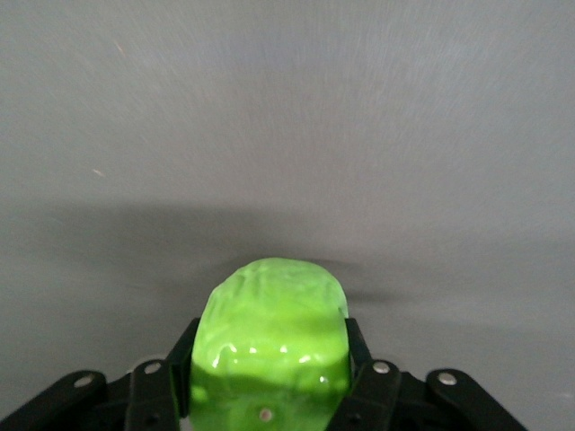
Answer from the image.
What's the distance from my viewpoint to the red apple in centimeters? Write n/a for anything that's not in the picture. n/a
Please identify which of the bright green textured apple and pixel (222, 270) is nearest the camera. Write n/a for anything that's not in the picture. the bright green textured apple
